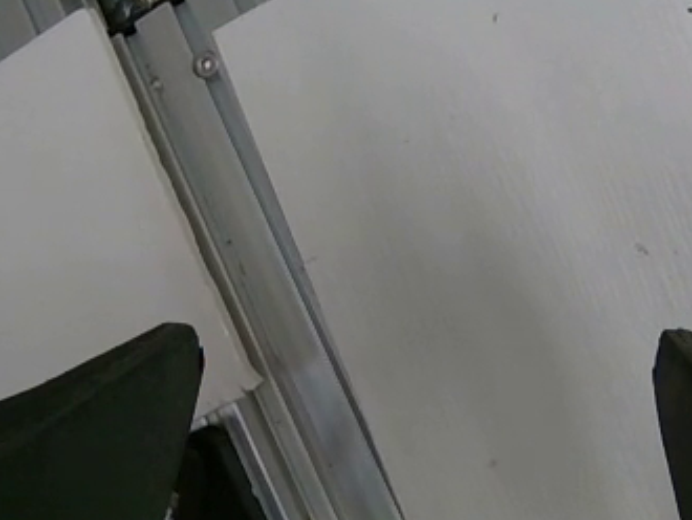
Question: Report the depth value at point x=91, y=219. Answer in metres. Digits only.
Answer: 0.390

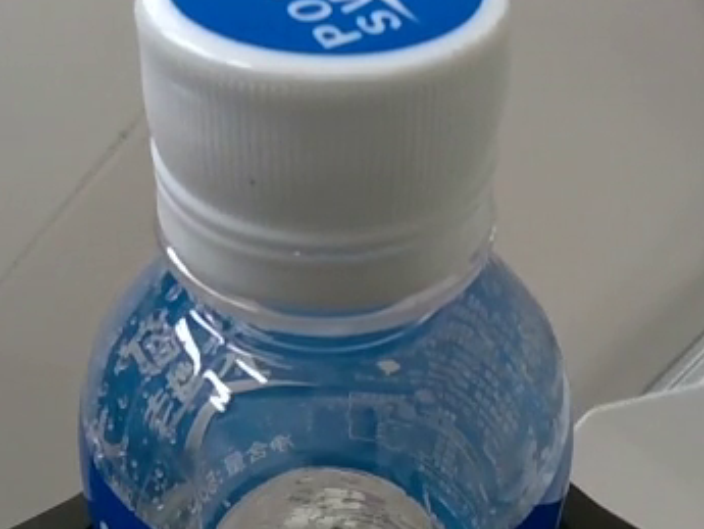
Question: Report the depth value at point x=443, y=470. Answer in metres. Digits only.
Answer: 0.075

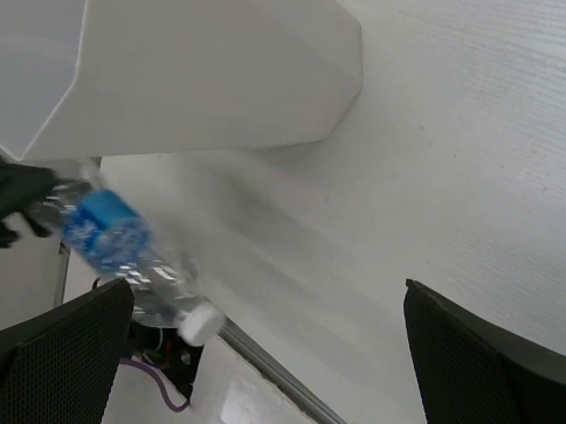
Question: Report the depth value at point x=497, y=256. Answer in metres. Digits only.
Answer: 0.373

